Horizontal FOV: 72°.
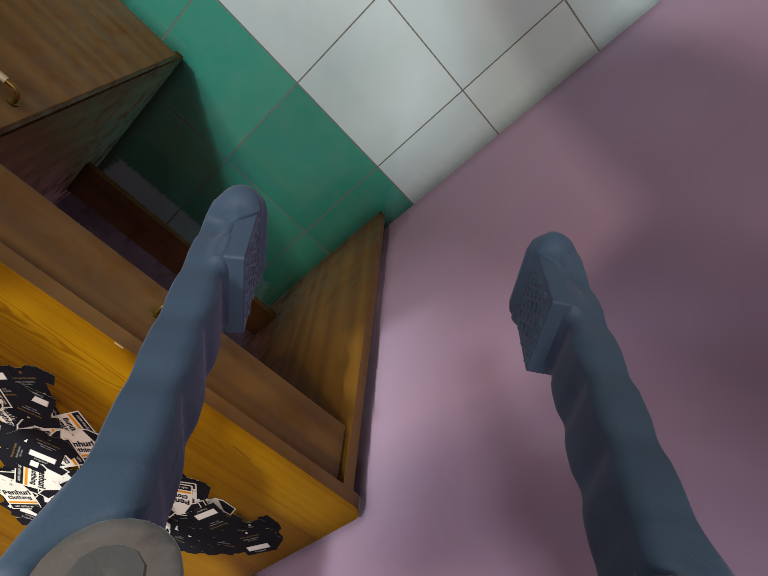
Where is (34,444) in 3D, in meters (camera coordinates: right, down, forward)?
(-0.354, 0.159, 0.533)

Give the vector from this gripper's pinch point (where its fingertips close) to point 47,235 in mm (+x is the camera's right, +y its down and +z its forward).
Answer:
(-311, -37, 305)

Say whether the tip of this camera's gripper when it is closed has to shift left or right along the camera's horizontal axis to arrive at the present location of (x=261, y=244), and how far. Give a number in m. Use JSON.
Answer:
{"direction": "left", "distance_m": 0.042}

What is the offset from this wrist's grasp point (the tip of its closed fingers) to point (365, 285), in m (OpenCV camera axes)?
(-0.037, 0.007, 0.765)

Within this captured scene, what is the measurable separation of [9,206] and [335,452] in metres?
0.407

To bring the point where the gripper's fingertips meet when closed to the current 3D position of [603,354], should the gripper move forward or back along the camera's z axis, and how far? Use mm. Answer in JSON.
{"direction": "back", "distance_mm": 50}

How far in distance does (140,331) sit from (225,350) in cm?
9.6

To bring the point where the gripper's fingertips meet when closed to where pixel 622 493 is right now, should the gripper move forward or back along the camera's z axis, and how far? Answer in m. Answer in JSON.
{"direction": "back", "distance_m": 0.082}

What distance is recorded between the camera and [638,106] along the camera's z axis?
0.748 metres

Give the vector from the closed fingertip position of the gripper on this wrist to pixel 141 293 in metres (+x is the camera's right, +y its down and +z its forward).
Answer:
(-0.246, 0.016, 0.350)

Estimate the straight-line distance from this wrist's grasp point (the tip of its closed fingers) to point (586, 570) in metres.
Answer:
0.313

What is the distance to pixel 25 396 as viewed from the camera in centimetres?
49.9

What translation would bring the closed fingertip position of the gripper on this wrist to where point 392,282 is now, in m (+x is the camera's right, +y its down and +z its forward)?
(0.012, 0.001, 0.791)

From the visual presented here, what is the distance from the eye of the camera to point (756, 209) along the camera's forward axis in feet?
1.545

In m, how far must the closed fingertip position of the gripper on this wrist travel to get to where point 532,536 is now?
0.334

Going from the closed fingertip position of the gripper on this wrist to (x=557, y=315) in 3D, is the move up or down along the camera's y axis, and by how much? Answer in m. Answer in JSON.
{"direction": "down", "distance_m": 0.018}

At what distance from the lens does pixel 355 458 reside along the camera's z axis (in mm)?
618

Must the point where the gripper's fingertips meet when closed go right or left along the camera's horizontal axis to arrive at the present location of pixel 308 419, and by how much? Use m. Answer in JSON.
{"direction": "left", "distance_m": 0.090}

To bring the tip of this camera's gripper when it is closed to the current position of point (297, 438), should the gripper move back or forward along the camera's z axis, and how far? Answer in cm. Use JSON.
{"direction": "forward", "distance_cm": 39.8}
